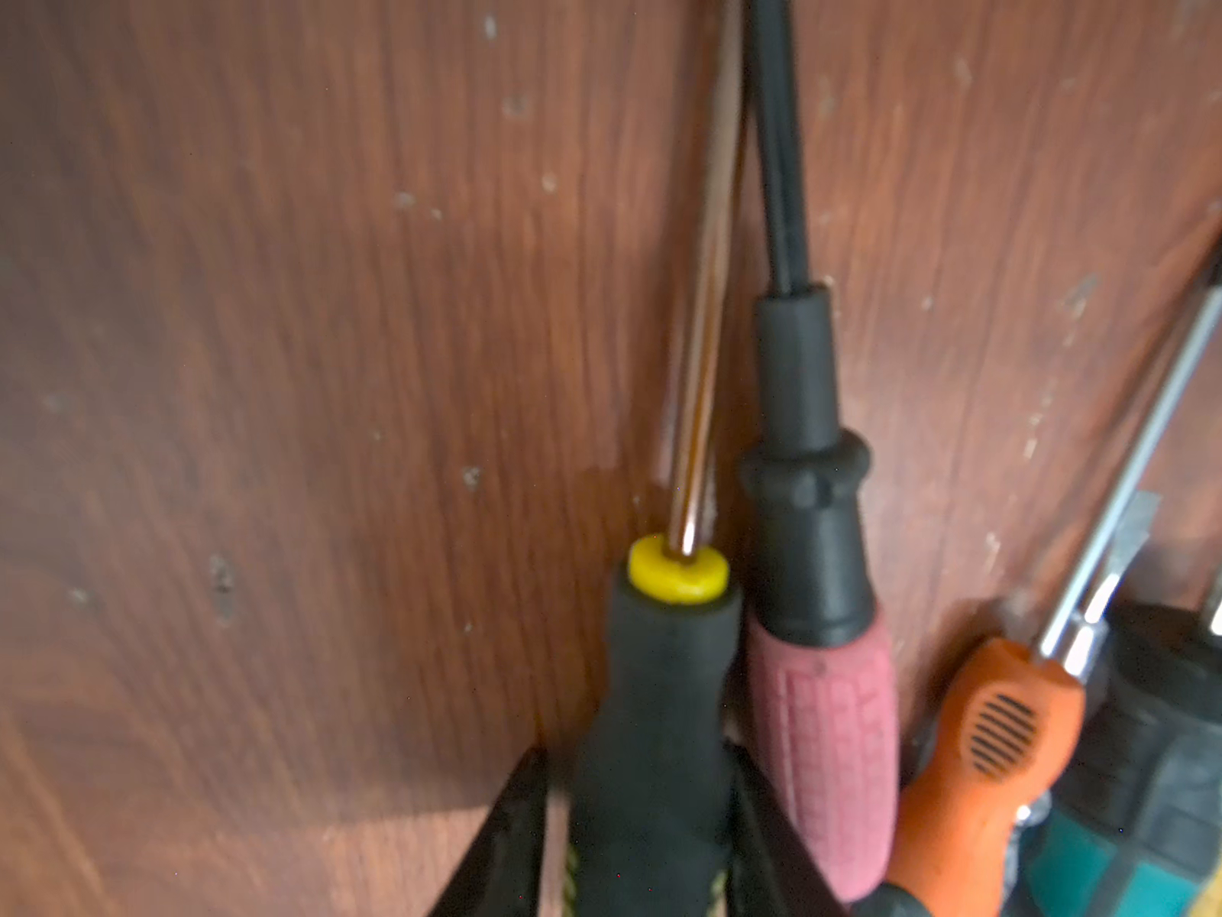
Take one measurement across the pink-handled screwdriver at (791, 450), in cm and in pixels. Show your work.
Actual size ≈ 1.5 cm
Endpoints: (745, 456), (865, 443)
Size in the image = √((865 - 745)² + (456 - 443)²) = 121 px
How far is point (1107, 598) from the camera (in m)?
0.091
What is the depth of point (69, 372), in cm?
6.3
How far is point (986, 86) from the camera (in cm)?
6.4
